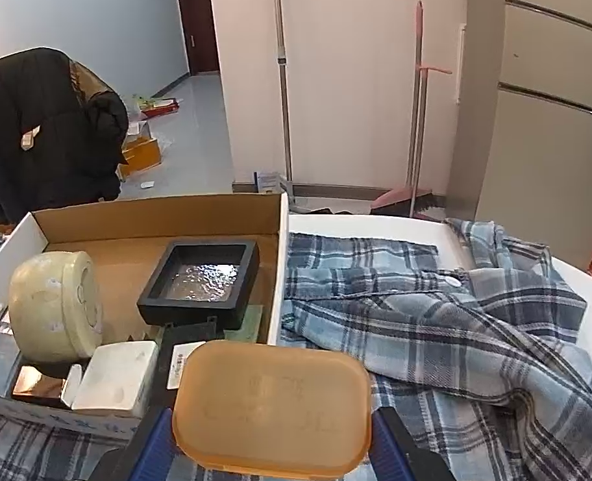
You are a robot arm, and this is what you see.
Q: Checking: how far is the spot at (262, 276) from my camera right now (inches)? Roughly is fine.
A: about 11 inches
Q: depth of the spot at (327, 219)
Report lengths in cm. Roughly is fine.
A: about 36 centimeters
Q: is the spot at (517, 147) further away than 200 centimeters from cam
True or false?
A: false
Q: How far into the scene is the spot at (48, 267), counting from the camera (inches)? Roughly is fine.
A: about 8 inches
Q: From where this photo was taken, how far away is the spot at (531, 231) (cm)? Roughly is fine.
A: about 118 centimeters
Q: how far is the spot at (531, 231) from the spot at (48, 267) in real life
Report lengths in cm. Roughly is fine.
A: about 136 centimeters
